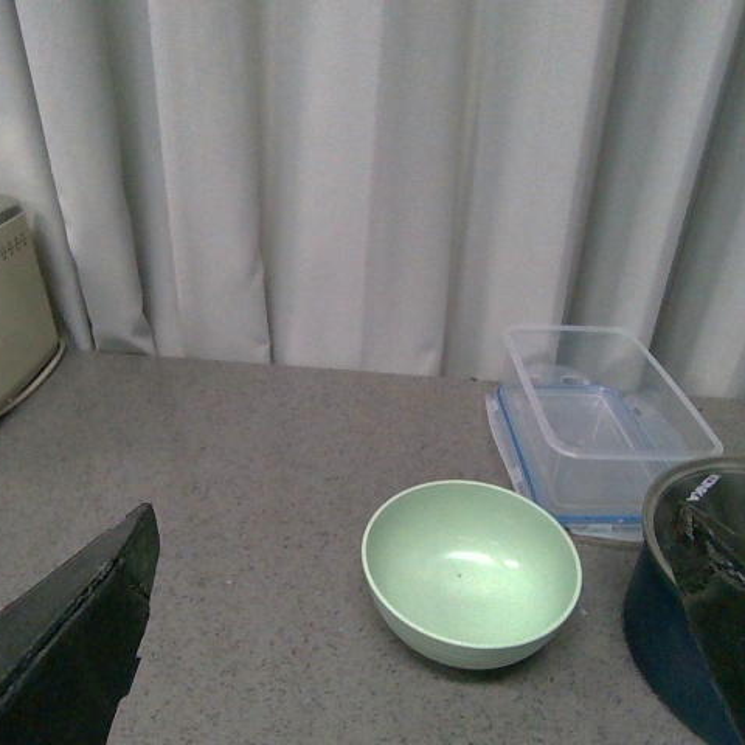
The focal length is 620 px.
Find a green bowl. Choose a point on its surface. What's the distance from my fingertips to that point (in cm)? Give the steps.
Where the fingertips would meet: at (398, 519), depth ≈ 10.0 cm
Green bowl: at (472, 570), depth ≈ 43.5 cm
Forward = object depth − fingertip depth = 43.5 − 10.0 = 33.5 cm
Right of the fingertips ≈ 7.9 cm
Down from the fingertips ≈ 11.2 cm
Straight-line distance = √(forward² + right² + down²) = √(33.5² + 7.9² + 11.2²) = 36.2 cm
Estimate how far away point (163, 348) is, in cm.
72.5
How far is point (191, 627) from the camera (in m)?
0.404
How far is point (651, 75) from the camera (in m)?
0.528
